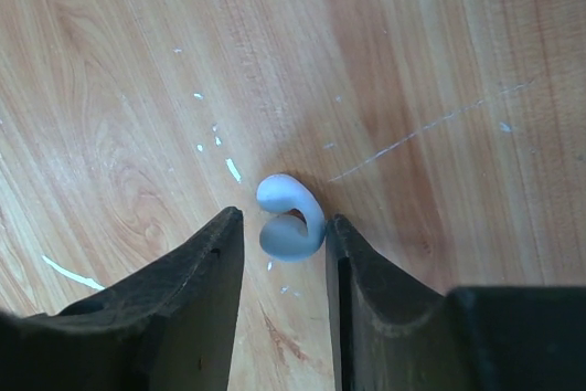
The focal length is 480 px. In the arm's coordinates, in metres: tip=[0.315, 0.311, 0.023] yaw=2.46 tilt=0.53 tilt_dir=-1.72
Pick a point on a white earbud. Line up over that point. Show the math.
White earbud: at (291, 238)
Spot straight below the gripper: (287, 213)
Error right in the picture ≈ 0.001 m
Error up in the picture ≈ -0.007 m
Picture right, in the arm's axes = (cos(yaw), sin(yaw)) = (cos(2.46), sin(2.46)) = (-0.777, 0.630)
Picture up, in the arm's axes = (-sin(yaw), cos(yaw)) = (-0.630, -0.777)
Move = error right × picture right + error up × picture up = 0.001 × (-0.777, 0.630) + (-0.007) × (-0.630, -0.777) = (0.004, 0.006) m
Goal = tip + move = (0.315, 0.311) + (0.004, 0.006) = (0.319, 0.317) m
Length of the move = √(0.004² + 0.006²) = 0.007 m
Already lined up (within 0.02 m)? 0.007 < 0.02, so yes
